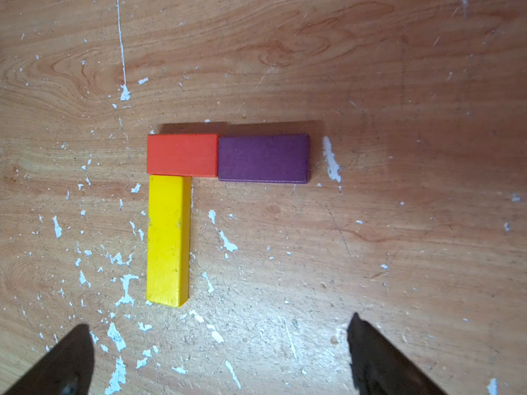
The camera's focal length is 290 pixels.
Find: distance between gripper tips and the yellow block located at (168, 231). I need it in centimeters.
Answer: I'd put it at 12.7 cm.
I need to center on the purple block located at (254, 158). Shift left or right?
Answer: It's right for the purple block located at (254, 158).
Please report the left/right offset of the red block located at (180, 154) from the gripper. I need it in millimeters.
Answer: Roughly 32 mm to the left.
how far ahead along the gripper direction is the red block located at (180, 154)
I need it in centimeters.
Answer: The red block located at (180, 154) is 13.2 cm ahead.
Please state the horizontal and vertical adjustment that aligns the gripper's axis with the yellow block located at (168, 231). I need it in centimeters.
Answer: The alignment correction needed for the yellow block located at (168, 231) in the end effector's frame is 4.1 cm to the left and 4.3 cm down.
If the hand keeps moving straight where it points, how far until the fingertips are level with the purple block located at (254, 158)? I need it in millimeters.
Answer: 111 mm along the approach axis.
